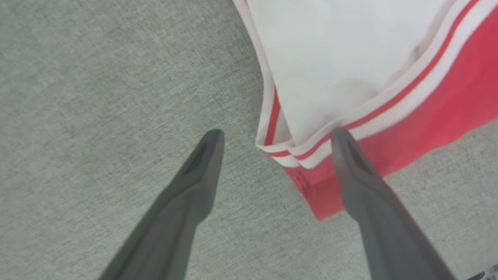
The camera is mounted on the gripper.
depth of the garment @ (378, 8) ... 0.10 meters.
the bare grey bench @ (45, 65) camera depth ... 0.14 meters.
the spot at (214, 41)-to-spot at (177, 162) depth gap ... 0.02 meters.
